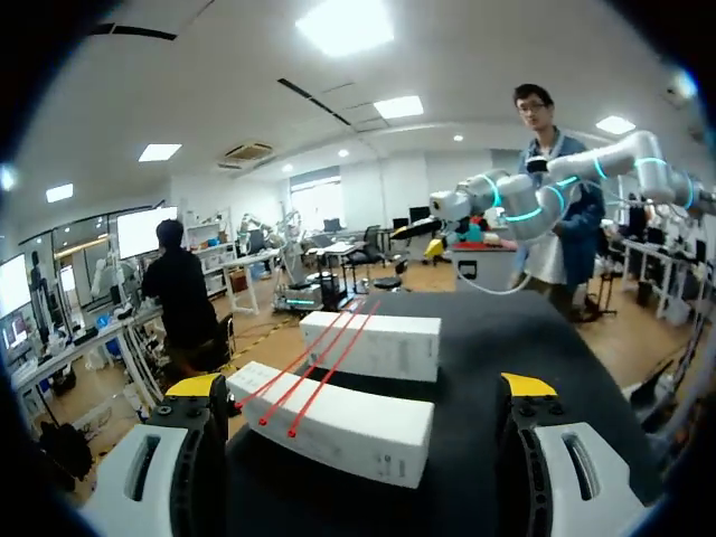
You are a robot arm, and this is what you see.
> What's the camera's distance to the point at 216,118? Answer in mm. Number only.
1982
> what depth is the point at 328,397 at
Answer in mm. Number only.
250
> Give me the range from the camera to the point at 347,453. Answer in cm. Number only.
21.4
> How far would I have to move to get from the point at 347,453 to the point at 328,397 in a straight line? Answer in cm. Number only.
7.3
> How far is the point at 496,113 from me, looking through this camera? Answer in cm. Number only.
254.7
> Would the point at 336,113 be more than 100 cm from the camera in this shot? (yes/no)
yes
